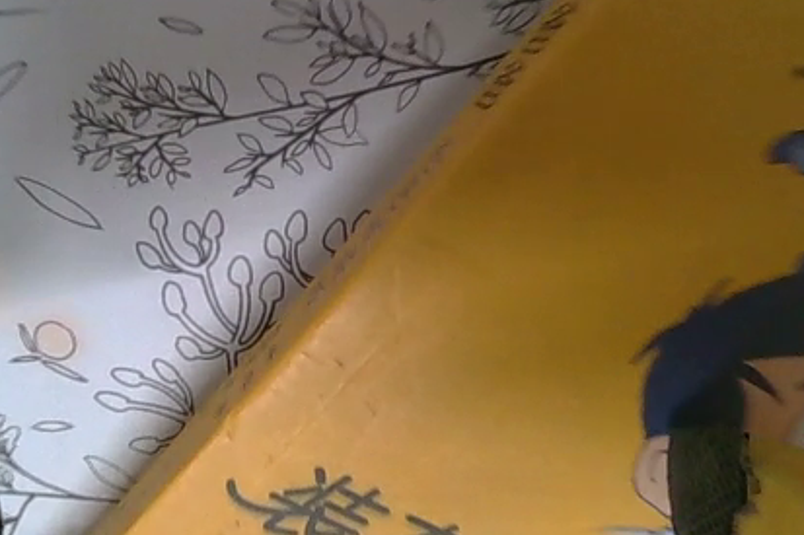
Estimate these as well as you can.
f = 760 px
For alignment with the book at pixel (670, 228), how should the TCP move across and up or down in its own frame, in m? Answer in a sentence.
In the gripper frame, pointing the fingers straight at the book at pixel (670, 228) calls for a shift of 0.038 m to the right and 0.031 m up.
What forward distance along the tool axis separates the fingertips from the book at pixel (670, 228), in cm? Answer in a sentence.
Moving straight along its axis, the tool tip reaches the level of the book at pixel (670, 228) after 0.7 cm.
